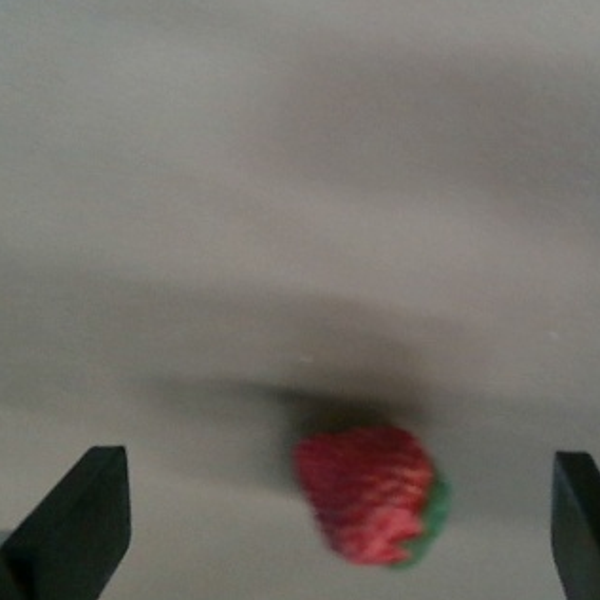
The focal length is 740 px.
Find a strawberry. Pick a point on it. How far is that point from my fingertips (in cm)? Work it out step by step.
Where the fingertips would meet: at (347, 466), depth ≈ 16.4 cm
Strawberry: at (376, 490), depth ≈ 16.8 cm
Forward = object depth - fingertip depth = 16.8 - 16.4 = 0.4 cm
Right of the fingertips ≈ 0.6 cm
Down from the fingertips ≈ 0.7 cm
Straight-line distance = sqrt(forward^2 + right^2 + down^2) = sqrt(0.4^2 + 0.6^2 + 0.7^2) = 1.0 cm
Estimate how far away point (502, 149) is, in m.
0.166
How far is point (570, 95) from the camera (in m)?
0.162
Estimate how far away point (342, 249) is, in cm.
17.5
